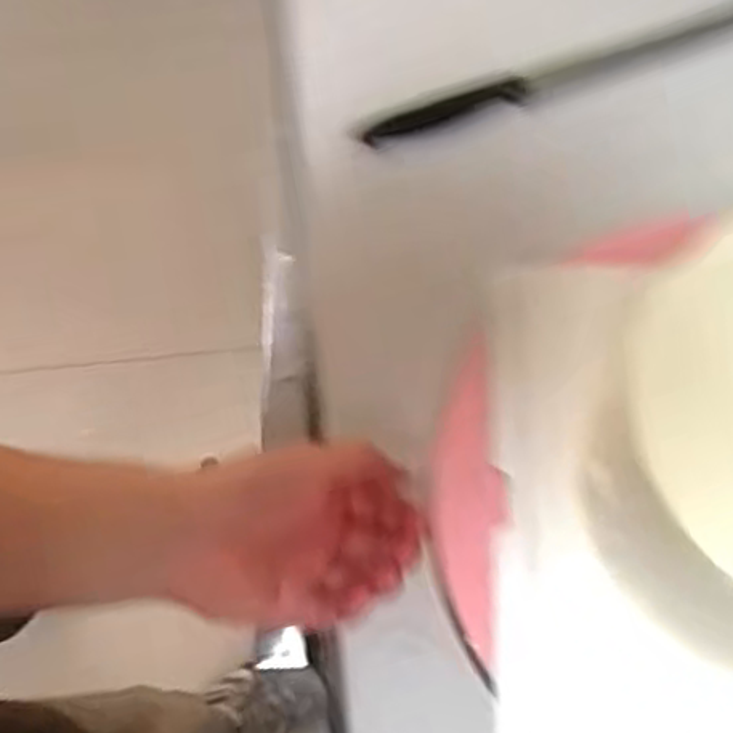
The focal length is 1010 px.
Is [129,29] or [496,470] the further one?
[129,29]

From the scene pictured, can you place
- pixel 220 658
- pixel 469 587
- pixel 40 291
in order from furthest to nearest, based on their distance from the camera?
1. pixel 40 291
2. pixel 220 658
3. pixel 469 587

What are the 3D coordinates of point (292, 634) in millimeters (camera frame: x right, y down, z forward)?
(-48, 174, 653)

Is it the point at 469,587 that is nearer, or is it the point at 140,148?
the point at 469,587

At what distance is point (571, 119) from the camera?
0.694 metres

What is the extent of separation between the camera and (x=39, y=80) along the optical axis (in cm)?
167.0

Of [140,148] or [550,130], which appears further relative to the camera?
[140,148]

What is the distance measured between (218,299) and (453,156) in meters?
0.865

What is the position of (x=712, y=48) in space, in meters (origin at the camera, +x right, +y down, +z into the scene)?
(0.245, -0.224, 0.706)

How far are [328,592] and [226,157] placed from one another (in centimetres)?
112.1

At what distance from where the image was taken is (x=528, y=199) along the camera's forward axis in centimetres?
67.4

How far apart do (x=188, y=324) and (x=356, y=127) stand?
88.6 centimetres

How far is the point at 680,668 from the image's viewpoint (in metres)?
0.428

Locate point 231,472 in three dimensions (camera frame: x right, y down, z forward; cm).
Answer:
(-6.3, 5.0, 47.4)

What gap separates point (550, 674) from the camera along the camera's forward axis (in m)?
0.441

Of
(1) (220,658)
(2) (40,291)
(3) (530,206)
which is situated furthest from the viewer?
(2) (40,291)

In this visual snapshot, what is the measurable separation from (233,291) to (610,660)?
3.711ft

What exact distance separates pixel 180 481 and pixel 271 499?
0.043m

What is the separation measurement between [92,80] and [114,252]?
0.299 m

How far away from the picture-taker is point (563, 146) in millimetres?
686

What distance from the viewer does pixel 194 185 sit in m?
1.549

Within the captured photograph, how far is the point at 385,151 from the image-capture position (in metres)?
0.691

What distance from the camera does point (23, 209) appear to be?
1.616 meters
